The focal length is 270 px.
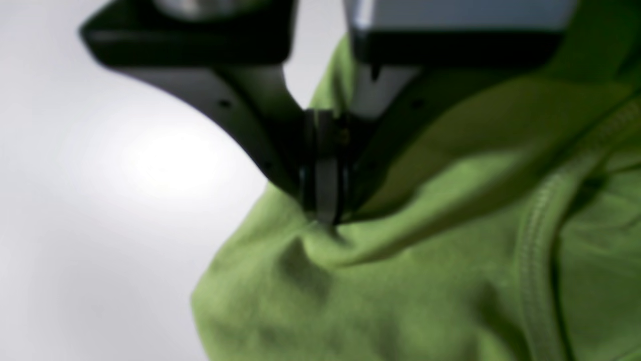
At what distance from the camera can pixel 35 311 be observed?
0.128m

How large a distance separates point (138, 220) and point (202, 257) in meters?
0.036

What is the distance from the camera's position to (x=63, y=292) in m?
0.126

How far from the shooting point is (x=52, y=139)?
5.51 inches

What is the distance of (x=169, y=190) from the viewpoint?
0.121m

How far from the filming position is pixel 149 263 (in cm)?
11.8

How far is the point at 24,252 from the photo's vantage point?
0.134 metres

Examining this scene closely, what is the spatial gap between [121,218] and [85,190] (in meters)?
0.026

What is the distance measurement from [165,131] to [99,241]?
0.059 meters

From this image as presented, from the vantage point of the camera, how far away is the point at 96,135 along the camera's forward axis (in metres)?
0.134

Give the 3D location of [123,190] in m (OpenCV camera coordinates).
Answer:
(-0.092, 0.005, 0.126)

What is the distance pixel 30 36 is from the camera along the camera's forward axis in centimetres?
15.7

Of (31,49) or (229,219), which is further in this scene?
(31,49)

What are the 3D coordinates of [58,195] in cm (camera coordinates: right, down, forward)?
(-13.0, 0.7, 13.4)

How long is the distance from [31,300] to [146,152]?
0.096 m

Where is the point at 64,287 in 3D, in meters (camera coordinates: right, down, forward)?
(-0.121, 0.050, 0.126)

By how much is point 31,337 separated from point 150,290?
0.259 ft

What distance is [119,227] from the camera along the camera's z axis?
12.4cm

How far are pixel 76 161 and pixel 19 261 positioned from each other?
0.204 ft
